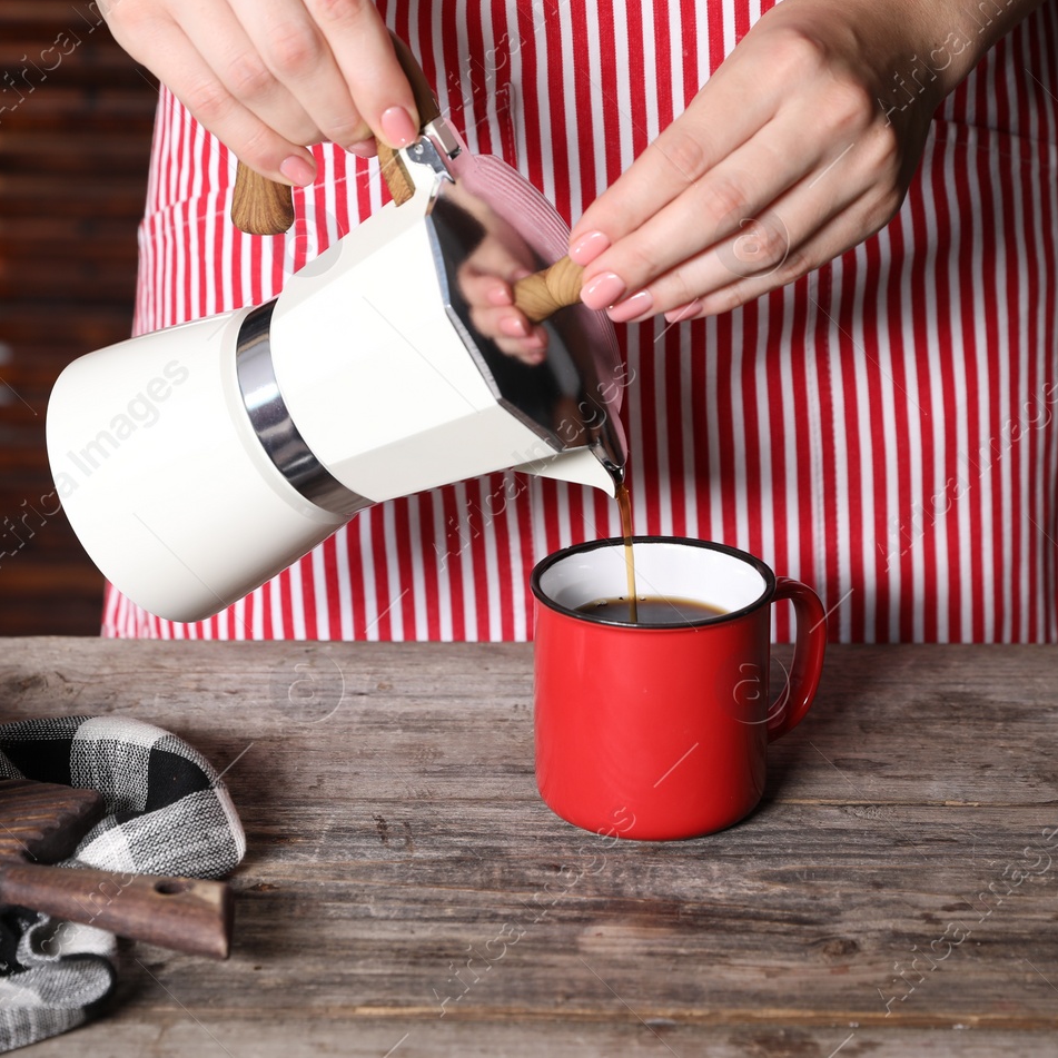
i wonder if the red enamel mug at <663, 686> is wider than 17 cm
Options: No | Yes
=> No
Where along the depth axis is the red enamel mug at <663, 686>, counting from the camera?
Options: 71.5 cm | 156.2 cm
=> 71.5 cm
